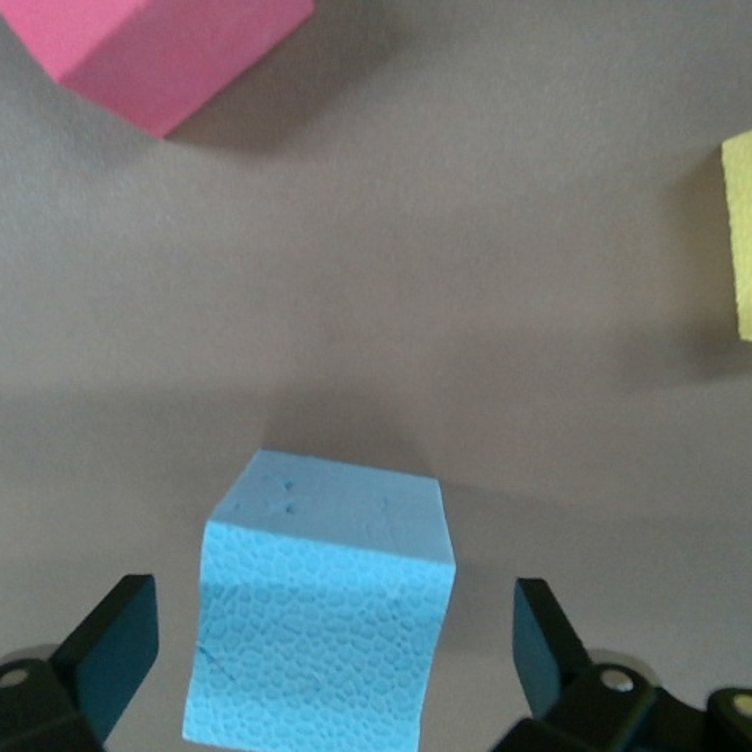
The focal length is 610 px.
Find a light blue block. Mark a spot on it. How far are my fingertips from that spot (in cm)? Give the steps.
Where the fingertips would meet: at (335, 612), depth ≈ 16.4 cm
Light blue block: at (328, 563), depth ≈ 13.4 cm
Ahead = object depth - fingertip depth = 13.4 - 16.4 = -3.0 cm
Right of the fingertips ≈ 0.0 cm
Down from the fingertips ≈ -2.2 cm
Straight-line distance = sqrt(ahead^2 + right^2 + down^2) = sqrt((-3.0)^2 + 0.0^2 + (-2.2)^2) = 3.7 cm
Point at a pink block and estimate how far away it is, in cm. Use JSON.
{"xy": [146, 58], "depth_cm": 13.4}
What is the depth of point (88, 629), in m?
0.123
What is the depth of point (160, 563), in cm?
20.5
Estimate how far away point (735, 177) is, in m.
0.171
